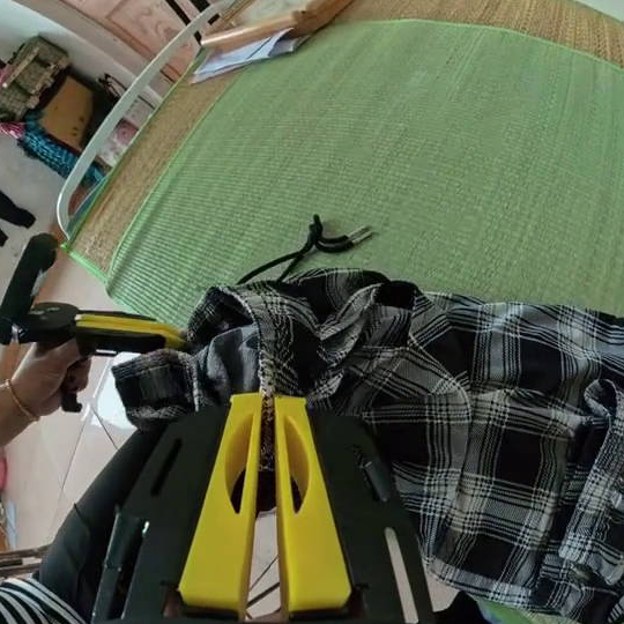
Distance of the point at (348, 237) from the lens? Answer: 17.3 inches.
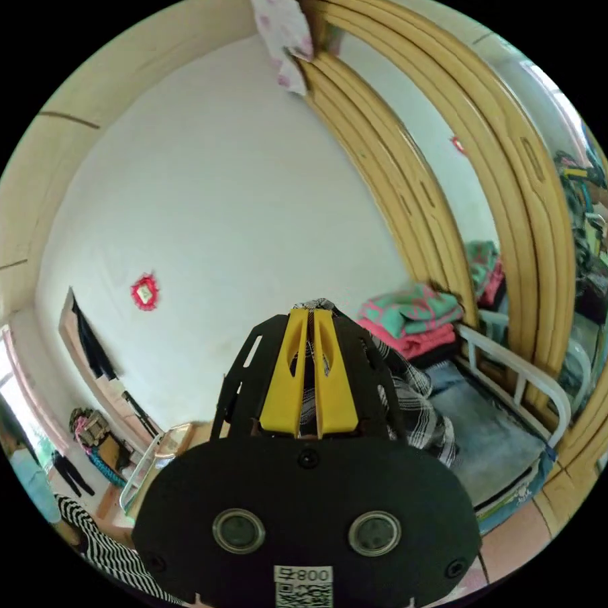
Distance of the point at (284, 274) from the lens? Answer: 37.1 inches.
